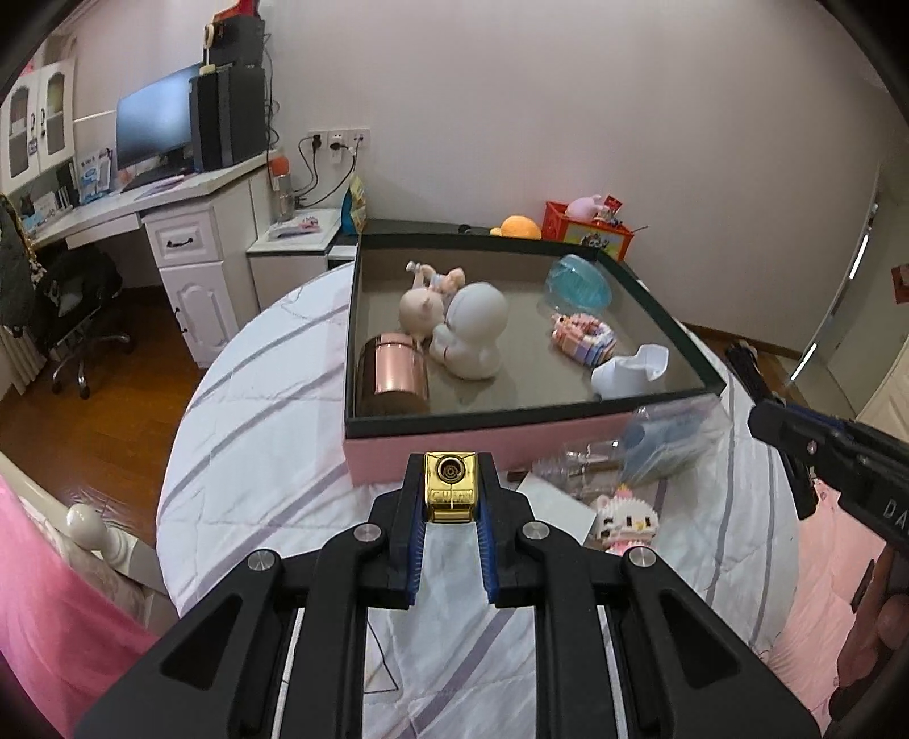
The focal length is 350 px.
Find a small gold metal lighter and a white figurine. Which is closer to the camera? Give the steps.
Small gold metal lighter: pixel (449, 473), depth ≈ 9.8 cm
White figurine: pixel (462, 345), depth ≈ 24.6 cm
Compare the depths: 9.8 < 24.6
Closer to the camera: small gold metal lighter
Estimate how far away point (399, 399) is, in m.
0.194
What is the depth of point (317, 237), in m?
1.076
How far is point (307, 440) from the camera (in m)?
0.212
